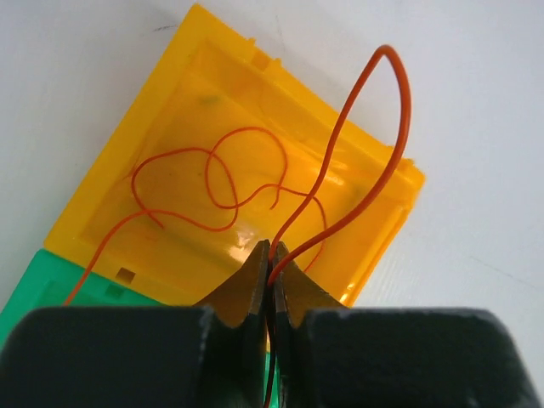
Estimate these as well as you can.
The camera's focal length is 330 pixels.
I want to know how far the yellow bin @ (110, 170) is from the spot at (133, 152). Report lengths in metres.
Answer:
0.012 meters
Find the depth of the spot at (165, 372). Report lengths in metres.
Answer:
0.030 meters
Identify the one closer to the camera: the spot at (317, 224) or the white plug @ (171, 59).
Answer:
no white plug visible
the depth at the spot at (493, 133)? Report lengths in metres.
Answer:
0.268 meters
